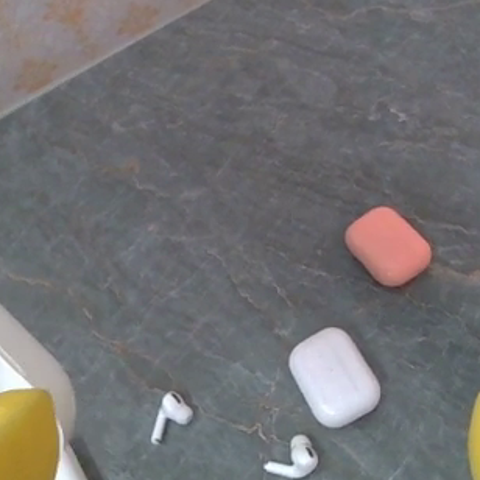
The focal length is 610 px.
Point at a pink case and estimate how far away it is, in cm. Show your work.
Pixel: (388, 245)
Endpoints: (359, 218), (417, 276)
Apparent size = √((417 − 359)² + (276 − 218)²) = 82 px
True size ≈ 5.9 cm
Depth = focal length × true size / apparent size = 610 × 5.9 / 82 = 43.9 cm
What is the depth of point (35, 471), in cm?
8.6
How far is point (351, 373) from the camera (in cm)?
37.5
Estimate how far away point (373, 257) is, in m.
0.425
